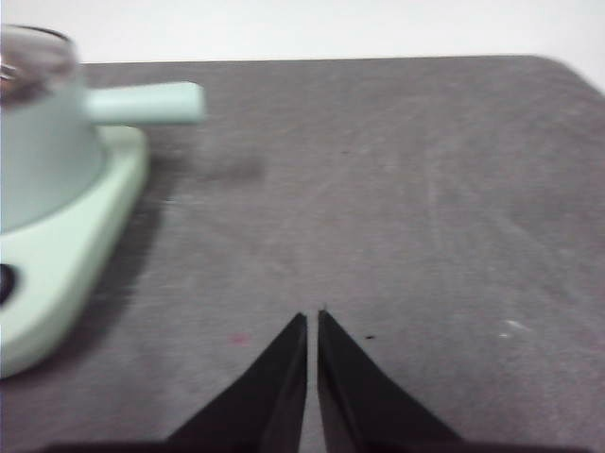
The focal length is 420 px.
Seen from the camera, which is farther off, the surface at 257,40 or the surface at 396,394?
The surface at 257,40

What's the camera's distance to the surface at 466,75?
65.0 cm

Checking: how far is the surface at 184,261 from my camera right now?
34.2 cm

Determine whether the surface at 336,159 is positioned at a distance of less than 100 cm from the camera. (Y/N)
Y

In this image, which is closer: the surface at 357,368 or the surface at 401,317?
The surface at 357,368

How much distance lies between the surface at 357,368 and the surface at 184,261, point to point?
27.8 cm

